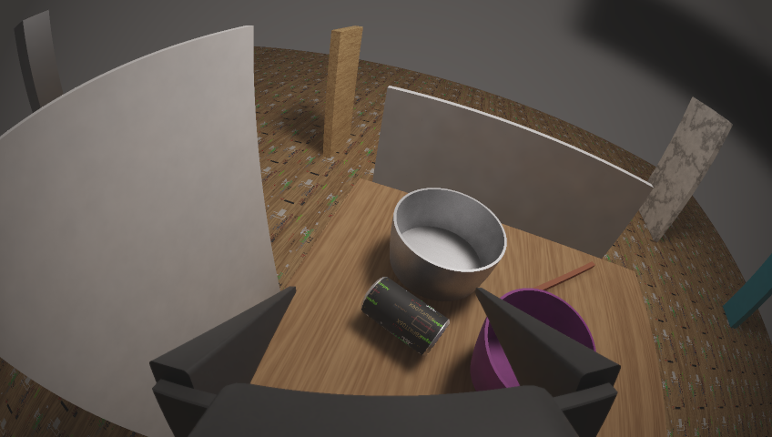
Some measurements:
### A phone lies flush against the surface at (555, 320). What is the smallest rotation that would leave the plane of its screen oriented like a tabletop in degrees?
79

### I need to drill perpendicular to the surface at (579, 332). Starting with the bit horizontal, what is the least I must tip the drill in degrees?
7

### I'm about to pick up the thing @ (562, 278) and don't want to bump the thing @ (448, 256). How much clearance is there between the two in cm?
8

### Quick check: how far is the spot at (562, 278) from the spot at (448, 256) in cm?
26

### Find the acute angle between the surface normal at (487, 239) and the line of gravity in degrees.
85

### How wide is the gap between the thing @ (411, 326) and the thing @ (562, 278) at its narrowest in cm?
19

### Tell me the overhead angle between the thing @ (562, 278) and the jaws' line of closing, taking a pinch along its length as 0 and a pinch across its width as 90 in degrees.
21

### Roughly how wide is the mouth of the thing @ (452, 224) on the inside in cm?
19

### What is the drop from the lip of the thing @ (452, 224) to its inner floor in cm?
9

